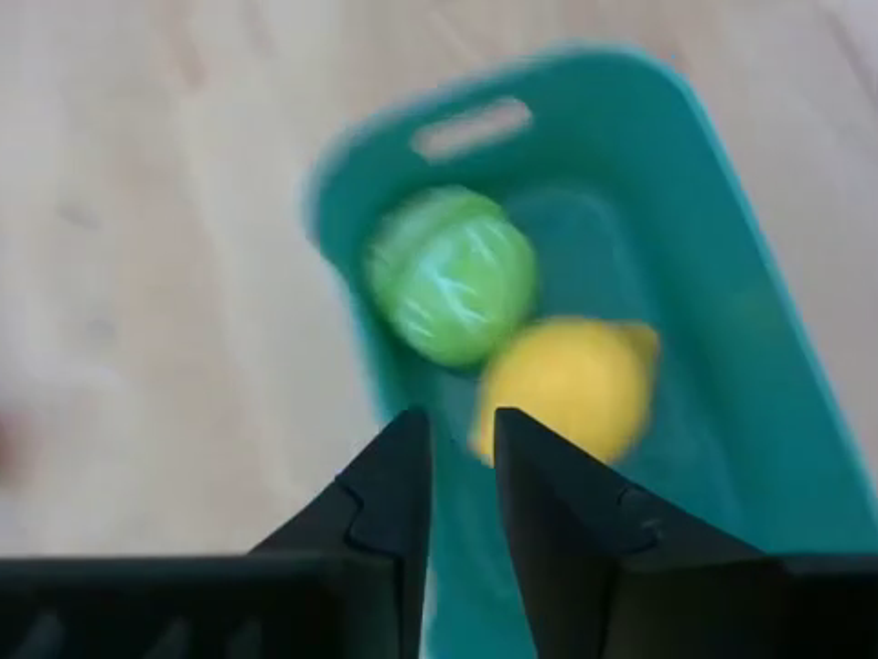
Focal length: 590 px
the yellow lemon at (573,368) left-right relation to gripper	Right.
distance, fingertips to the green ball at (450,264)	2.6 inches.
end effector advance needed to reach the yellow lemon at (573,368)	1.8 inches.
